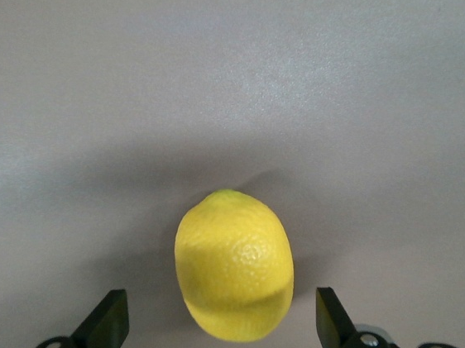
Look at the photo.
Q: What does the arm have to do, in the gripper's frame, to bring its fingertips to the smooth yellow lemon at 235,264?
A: 7 mm to the right, then 17 mm up, then 4 mm back
